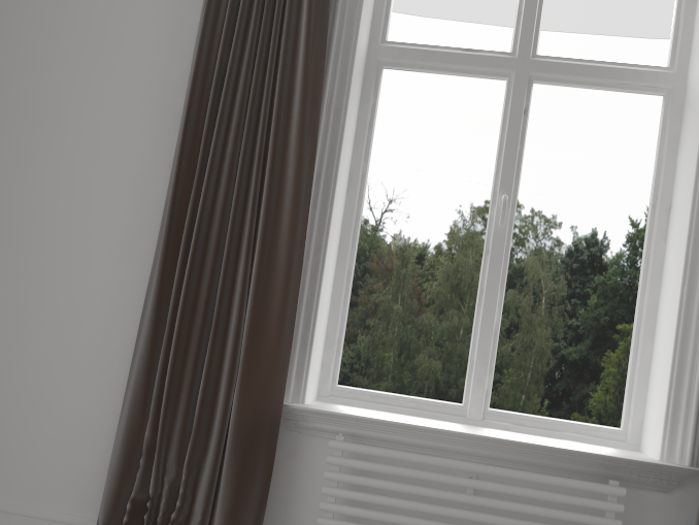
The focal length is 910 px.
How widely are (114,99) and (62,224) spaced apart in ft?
1.51

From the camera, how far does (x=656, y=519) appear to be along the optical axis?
9.12 ft

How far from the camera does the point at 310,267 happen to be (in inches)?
118

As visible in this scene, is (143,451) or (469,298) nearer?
(143,451)

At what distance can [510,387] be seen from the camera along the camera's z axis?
10.5 ft

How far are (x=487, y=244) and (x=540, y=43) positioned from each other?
2.46 feet

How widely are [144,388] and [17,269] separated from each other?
647 millimetres

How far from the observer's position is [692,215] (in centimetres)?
290

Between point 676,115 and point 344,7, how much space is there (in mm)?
1200

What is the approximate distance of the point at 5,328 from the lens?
3.05 meters

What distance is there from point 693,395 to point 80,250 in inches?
79.2

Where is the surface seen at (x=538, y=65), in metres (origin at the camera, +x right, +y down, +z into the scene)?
(0.67, -0.69, 3.29)

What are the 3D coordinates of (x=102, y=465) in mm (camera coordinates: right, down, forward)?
(-817, 672, 2969)

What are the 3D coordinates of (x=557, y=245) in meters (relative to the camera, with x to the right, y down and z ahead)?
(0.73, -0.06, 3.25)

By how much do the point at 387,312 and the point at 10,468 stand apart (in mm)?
1401

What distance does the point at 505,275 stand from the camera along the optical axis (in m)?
3.24

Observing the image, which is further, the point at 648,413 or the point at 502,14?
the point at 502,14

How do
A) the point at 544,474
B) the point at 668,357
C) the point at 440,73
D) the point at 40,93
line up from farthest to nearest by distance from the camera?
the point at 440,73, the point at 40,93, the point at 668,357, the point at 544,474

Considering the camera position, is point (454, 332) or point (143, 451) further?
point (454, 332)

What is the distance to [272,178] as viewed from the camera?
113 inches

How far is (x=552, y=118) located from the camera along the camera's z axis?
130 inches

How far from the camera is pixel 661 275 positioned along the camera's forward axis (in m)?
3.17

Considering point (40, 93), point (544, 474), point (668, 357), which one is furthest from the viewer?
point (40, 93)
